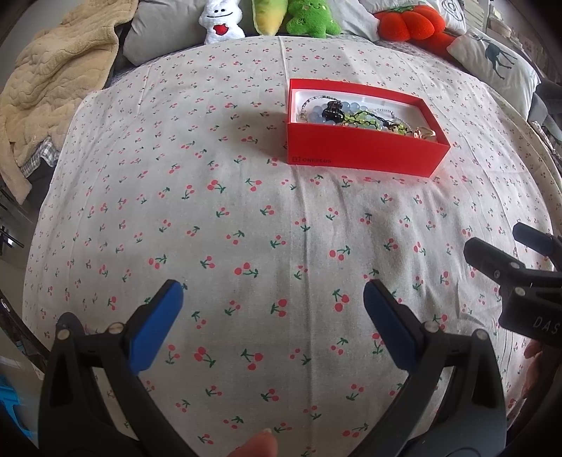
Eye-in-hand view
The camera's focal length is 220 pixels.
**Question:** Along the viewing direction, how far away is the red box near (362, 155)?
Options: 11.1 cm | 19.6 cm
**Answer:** 19.6 cm

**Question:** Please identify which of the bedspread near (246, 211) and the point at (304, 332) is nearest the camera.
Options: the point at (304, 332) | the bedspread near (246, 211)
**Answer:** the point at (304, 332)

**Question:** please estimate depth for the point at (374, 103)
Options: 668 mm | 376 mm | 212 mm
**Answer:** 212 mm

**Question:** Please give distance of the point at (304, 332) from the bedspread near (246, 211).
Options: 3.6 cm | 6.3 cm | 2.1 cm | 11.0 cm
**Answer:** 11.0 cm

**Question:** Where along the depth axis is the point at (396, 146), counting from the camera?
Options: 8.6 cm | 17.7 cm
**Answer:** 17.7 cm

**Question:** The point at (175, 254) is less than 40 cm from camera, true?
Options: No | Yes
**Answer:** Yes

